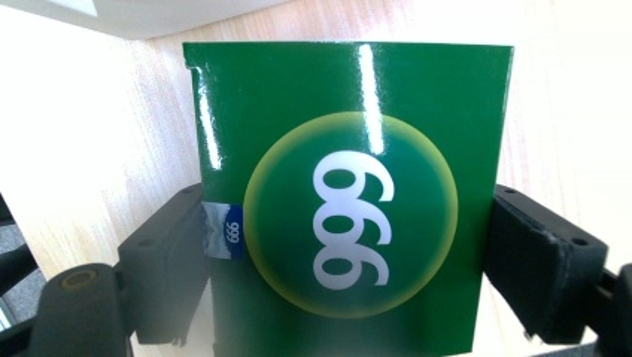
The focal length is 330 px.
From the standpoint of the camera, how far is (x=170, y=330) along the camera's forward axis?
0.068 metres

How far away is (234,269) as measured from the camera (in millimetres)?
84

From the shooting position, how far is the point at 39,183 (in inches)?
6.84

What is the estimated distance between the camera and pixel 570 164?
0.566ft

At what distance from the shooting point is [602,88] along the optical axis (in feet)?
0.535

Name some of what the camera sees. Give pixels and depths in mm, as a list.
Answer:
- green box [343,201]: 79 mm

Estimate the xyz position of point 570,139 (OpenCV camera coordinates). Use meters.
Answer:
(0.134, -0.021, 0.169)

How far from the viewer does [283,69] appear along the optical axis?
7.2 centimetres

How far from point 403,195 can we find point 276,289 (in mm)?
41

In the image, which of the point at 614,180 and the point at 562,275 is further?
the point at 614,180

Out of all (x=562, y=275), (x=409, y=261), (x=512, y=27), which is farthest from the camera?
(x=512, y=27)

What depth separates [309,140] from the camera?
7.6cm

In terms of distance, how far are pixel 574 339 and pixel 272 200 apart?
0.071 m

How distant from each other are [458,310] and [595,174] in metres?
0.147

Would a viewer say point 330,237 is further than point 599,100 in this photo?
No

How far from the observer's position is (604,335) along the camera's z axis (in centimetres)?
6.0

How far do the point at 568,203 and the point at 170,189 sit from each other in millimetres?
218

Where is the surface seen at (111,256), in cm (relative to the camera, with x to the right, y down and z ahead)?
(-11.7, 4.5, 18.4)
